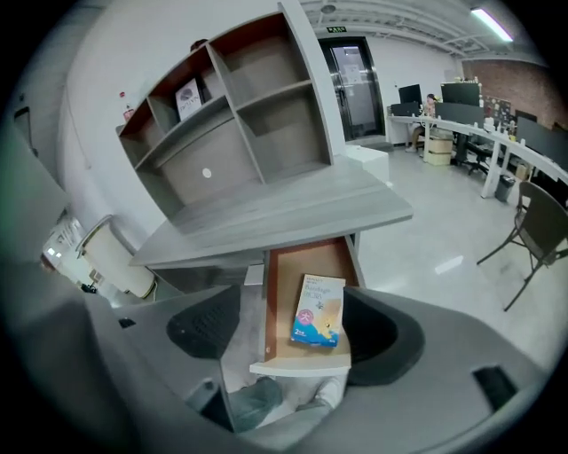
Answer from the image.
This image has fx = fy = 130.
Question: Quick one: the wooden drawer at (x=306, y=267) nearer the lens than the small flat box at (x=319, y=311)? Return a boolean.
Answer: false

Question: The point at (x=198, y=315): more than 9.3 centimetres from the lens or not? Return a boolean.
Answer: false

